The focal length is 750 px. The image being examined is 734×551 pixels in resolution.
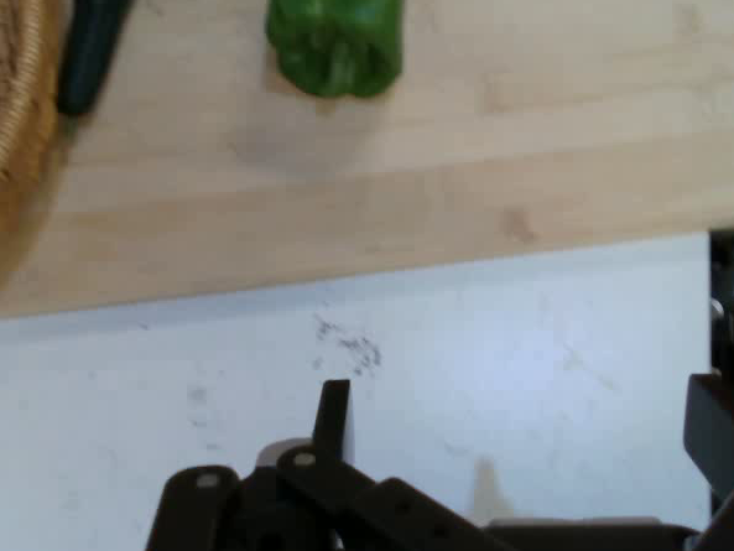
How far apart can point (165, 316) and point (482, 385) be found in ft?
0.53

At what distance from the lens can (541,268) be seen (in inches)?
14.81

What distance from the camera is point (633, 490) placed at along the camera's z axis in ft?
1.15

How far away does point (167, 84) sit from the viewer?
39.6 cm

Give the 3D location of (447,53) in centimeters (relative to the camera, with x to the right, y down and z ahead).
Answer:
(4.2, -11.7, 39.4)

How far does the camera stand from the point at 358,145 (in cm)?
38.5

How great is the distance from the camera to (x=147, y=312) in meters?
0.38

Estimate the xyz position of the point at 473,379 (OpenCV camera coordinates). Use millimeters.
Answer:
(52, 51, 367)

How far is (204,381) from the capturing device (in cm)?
37.3

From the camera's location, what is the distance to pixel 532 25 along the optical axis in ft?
1.30

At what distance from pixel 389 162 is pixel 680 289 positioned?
0.16 meters

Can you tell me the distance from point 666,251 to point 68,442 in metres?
0.31

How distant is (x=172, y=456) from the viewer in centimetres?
36.6

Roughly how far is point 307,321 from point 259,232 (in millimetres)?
51

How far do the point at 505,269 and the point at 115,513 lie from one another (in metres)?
0.22

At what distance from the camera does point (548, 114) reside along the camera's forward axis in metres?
0.38

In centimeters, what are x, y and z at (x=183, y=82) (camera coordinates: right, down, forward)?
(-9.6, -10.2, 39.5)

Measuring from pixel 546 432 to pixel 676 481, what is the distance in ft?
0.20
